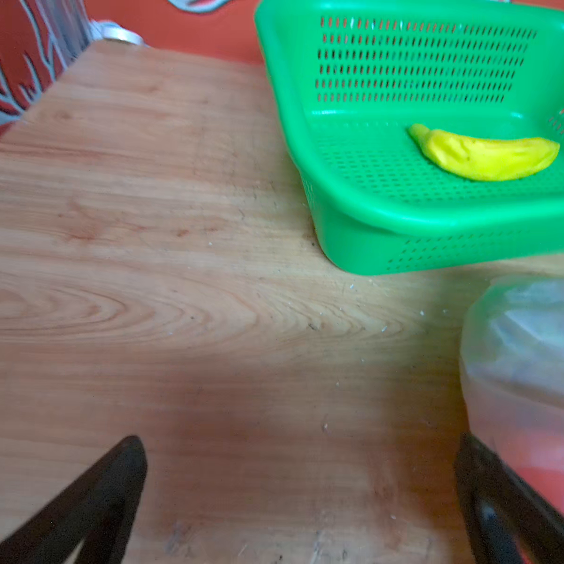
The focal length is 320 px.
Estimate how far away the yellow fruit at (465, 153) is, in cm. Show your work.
Physical span ≈ 13.1 cm
Edge pixels: (420, 149), (551, 163)
Apparent span = √((551 − 420)² + (163 − 149)²) = 132 px
Depth = focal length × physical span ÷ apparent span = 320 × 13.1 ÷ 132 = 31.8 cm
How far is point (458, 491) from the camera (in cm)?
9.3
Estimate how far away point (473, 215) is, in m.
0.147
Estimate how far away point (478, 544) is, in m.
0.083
